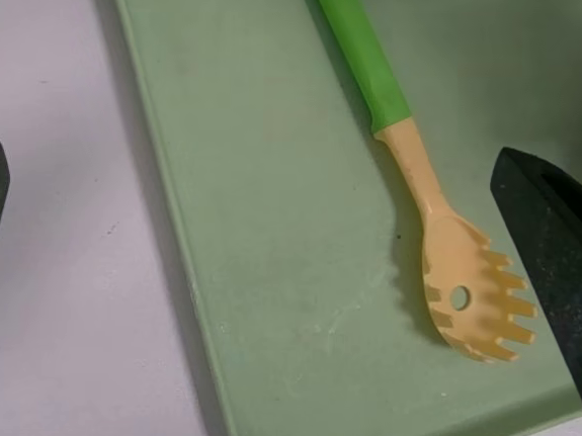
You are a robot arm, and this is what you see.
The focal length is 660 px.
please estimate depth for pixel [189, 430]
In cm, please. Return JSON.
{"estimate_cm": 24.2}
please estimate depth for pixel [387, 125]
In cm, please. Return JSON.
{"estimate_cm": 25.7}
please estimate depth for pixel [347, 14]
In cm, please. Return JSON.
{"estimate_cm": 25.4}
